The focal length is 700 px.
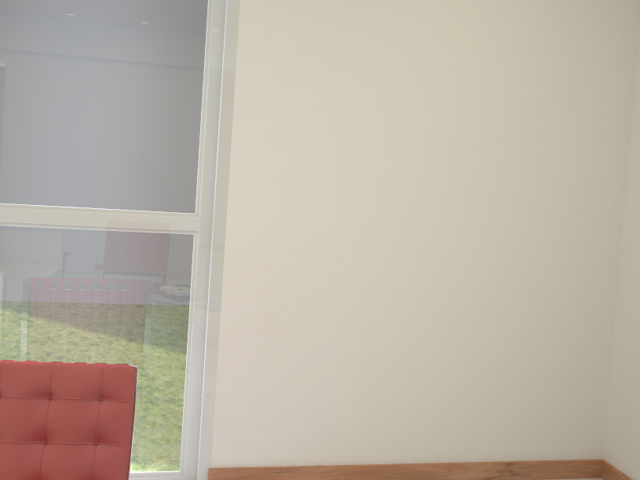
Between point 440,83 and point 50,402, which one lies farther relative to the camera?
point 440,83

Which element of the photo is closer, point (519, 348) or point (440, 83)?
point (440, 83)

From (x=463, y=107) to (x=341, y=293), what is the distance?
1089 millimetres

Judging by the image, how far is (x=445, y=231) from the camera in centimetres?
343

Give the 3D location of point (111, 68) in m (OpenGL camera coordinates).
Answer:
(-0.94, 0.77, -3.09)

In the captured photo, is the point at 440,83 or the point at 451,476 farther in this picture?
the point at 451,476

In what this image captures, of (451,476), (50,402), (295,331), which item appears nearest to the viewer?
(50,402)

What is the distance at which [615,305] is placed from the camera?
367 centimetres

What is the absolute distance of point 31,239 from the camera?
311cm

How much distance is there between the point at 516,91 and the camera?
3431 millimetres

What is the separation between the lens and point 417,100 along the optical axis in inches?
131

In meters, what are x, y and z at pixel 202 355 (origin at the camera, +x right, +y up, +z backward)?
(-0.55, -0.54, -3.31)

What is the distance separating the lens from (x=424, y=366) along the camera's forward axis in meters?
3.49

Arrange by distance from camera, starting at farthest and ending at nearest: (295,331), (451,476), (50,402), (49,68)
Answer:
(451,476), (295,331), (49,68), (50,402)

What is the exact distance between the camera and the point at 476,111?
340cm

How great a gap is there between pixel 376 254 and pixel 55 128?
1.59 meters

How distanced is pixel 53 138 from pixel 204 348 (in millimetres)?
1178

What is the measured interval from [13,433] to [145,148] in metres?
1.37

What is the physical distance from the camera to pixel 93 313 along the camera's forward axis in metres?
3.20

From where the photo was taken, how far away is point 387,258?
11.1ft

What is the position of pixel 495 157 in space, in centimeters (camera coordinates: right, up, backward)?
(88, 41, -345)

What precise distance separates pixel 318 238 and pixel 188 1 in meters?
1.25

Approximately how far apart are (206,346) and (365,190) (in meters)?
1.05
